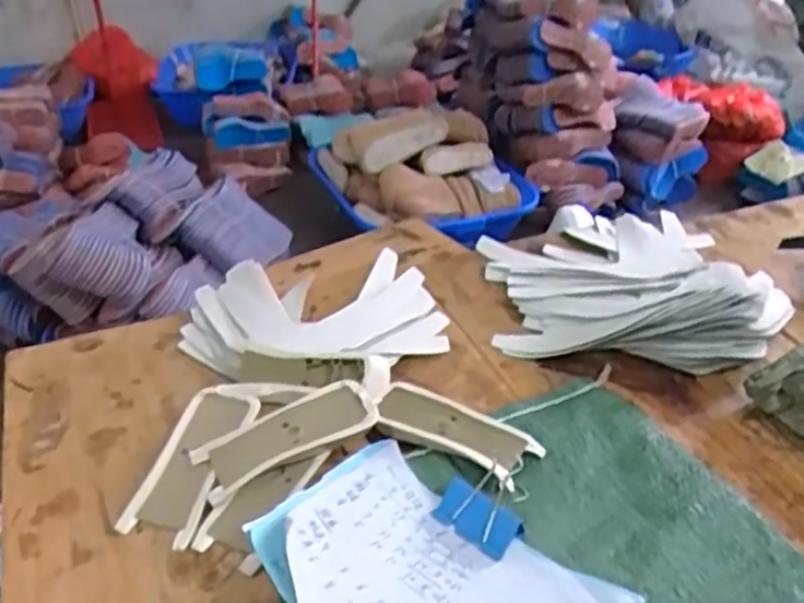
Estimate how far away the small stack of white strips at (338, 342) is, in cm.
62.5
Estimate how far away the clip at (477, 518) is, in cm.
46.4
